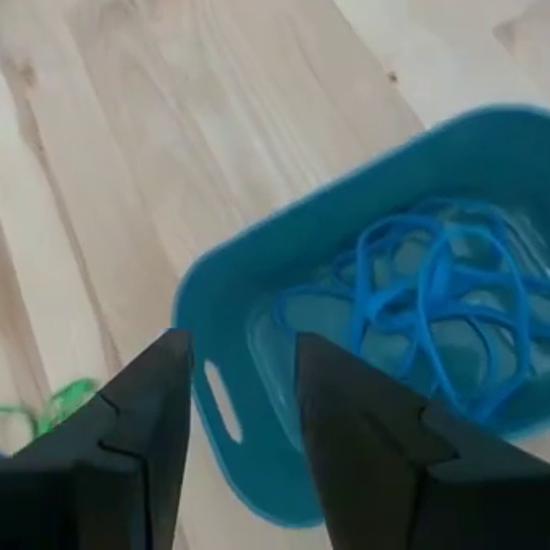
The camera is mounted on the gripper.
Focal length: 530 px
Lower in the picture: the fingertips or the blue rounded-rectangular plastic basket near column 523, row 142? The fingertips are lower in the picture.
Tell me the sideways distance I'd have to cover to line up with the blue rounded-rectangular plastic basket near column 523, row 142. 4.0 inches right to line up with the blue rounded-rectangular plastic basket near column 523, row 142.
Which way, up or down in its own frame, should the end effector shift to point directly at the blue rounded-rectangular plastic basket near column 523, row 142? For pointing at the blue rounded-rectangular plastic basket near column 523, row 142, the required vertical shift in the gripper's frame is up.
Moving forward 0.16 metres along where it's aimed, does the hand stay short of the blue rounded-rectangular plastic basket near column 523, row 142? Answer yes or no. No
